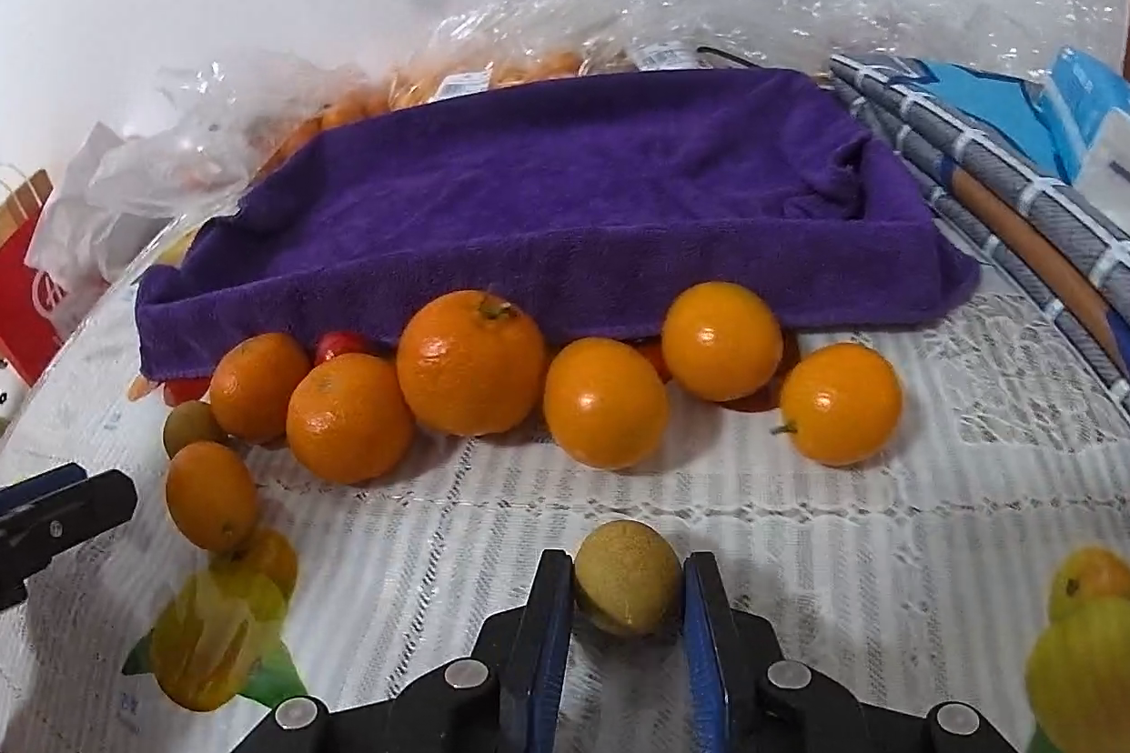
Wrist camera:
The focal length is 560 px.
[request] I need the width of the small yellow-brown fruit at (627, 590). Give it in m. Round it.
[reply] Probably around 0.02 meters.
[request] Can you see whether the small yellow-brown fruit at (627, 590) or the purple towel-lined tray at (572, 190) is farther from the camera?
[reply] The purple towel-lined tray, I'd say.
